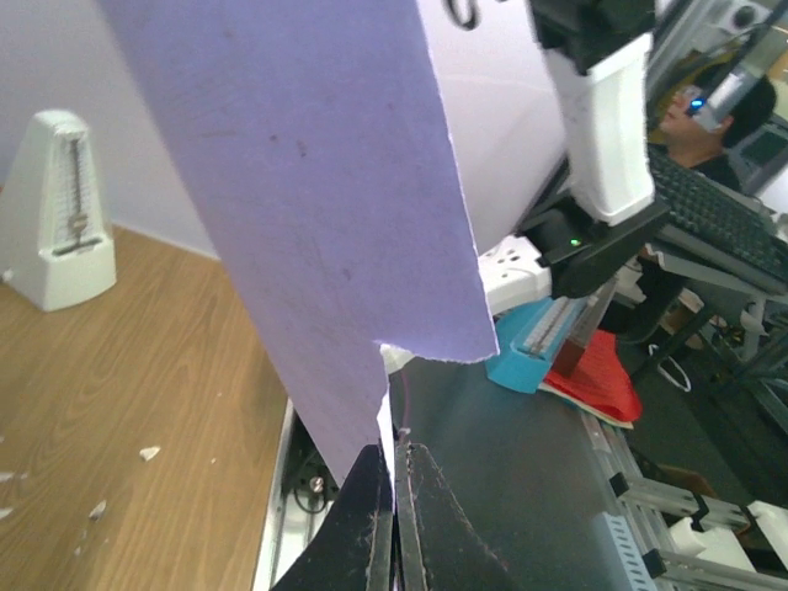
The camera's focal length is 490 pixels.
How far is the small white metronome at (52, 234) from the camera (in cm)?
51.3
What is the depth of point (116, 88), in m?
0.631
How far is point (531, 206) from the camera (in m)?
0.753
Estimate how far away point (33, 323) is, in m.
0.510
